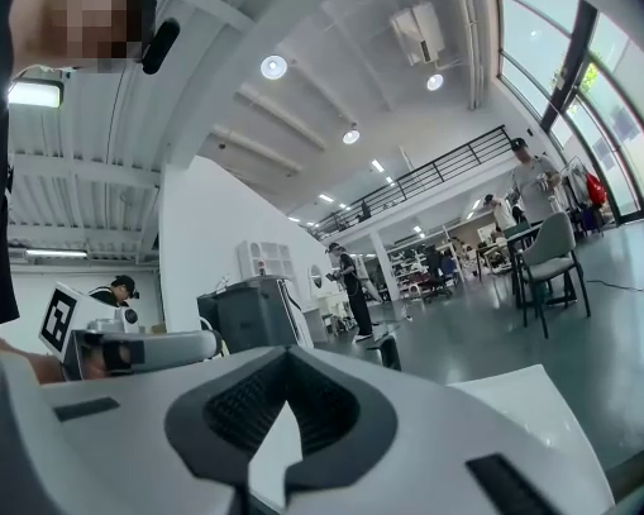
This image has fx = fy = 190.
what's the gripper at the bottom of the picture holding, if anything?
nothing that i can see
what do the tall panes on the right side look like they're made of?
glass
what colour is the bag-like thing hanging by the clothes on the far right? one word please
red
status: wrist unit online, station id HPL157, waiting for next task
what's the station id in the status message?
HPL157
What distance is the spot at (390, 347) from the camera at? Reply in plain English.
The estimated depth of the spot at (390, 347) from the camera is 0.42 m.
